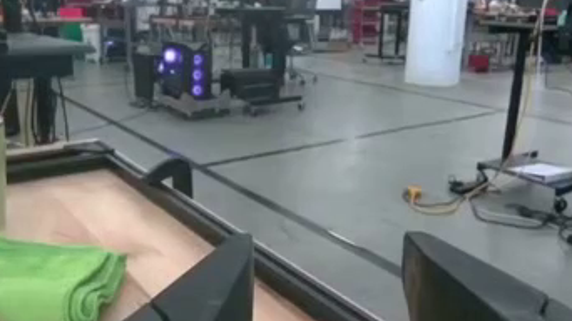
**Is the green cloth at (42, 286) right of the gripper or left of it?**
left

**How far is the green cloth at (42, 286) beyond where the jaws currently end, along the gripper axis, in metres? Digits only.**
0.262

